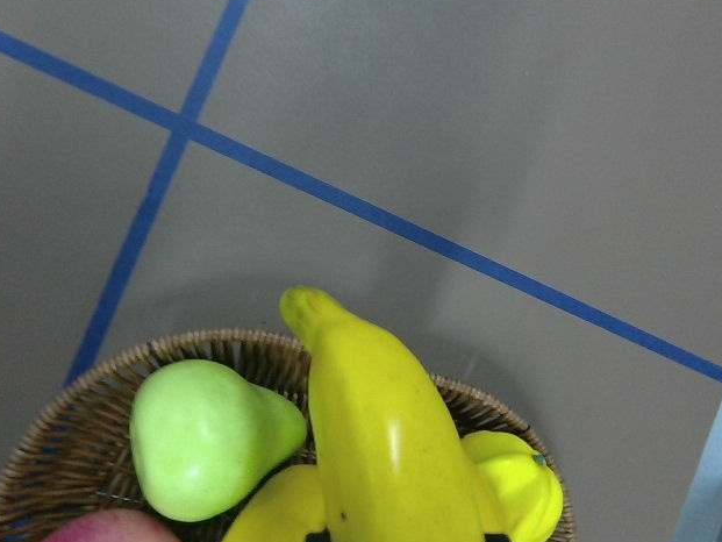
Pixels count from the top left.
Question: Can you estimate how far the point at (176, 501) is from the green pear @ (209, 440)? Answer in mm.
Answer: 32 mm

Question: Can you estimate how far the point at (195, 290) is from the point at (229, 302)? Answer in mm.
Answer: 20 mm

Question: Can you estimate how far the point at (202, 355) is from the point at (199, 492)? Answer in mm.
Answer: 67 mm

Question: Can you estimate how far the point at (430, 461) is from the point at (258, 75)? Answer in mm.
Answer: 247 mm

